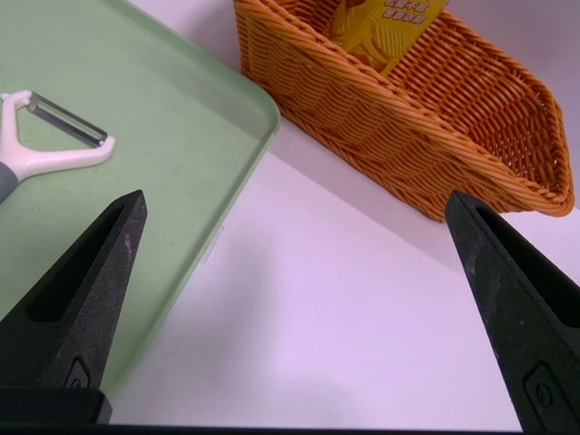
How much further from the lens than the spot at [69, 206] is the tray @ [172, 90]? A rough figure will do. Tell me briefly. Just about 8 centimeters.
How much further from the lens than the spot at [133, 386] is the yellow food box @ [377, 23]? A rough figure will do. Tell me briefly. Just about 11 centimeters.
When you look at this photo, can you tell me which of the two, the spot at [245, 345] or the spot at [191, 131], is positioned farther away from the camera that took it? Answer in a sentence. The spot at [191, 131], it's more distant.
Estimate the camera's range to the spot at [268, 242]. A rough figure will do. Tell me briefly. Looks like 26 centimeters.
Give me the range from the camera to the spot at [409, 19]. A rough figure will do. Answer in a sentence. It's about 29 centimeters away.
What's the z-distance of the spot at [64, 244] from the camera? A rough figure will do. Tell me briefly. 20 centimeters from the camera.
